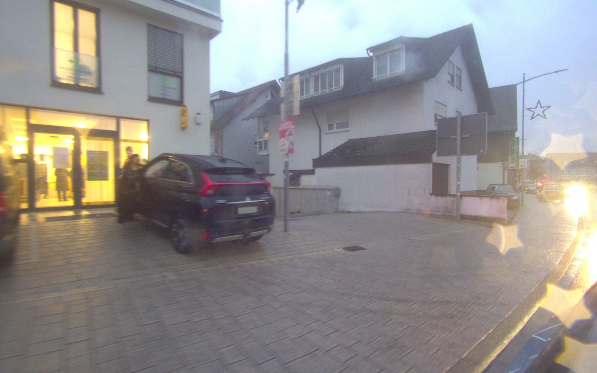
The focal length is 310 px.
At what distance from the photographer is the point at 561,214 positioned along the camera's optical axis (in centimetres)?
1560

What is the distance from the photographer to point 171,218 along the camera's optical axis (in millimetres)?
5657

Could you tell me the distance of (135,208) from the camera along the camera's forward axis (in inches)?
252

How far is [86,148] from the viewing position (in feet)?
30.4

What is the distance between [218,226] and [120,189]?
2129 millimetres

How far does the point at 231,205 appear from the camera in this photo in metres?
5.24

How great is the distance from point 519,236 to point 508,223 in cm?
281

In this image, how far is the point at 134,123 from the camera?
10.3 meters

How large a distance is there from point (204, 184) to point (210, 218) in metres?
0.55

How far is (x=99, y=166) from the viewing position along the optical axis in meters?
9.46

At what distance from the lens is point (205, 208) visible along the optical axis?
16.3ft

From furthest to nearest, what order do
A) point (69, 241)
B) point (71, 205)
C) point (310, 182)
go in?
point (310, 182)
point (71, 205)
point (69, 241)

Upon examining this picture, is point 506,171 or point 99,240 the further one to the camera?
point 506,171

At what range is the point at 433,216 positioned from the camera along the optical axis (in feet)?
40.9

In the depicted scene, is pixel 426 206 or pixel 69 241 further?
pixel 426 206

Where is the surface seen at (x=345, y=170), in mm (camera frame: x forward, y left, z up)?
(15988, -2635, 628)

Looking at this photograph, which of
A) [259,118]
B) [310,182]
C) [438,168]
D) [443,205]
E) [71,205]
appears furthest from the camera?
[259,118]

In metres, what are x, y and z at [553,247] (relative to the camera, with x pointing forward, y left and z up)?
(7.48, -6.28, -1.50)

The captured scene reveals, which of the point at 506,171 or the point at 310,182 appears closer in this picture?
the point at 310,182

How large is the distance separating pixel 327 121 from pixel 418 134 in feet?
22.3

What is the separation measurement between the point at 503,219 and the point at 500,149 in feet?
72.1

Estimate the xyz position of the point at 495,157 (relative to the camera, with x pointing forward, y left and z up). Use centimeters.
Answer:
(2960, -1925, 233)

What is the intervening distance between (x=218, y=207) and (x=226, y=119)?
2499 cm
